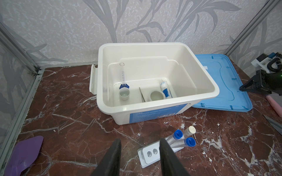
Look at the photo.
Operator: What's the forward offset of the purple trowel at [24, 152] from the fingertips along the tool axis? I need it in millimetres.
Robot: It's 114mm.
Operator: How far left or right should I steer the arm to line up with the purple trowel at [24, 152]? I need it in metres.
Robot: For the purple trowel at [24, 152]: 0.323m to the left.
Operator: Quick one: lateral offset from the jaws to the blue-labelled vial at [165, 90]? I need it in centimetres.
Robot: 11.1cm to the right, roughly.
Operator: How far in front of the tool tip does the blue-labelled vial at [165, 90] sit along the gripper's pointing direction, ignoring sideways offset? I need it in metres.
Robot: That'd be 0.319m.
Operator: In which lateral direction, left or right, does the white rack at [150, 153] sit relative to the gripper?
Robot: Pretty sure it's right.
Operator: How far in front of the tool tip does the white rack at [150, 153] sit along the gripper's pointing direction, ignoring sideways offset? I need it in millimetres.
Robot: Looks like 113mm.
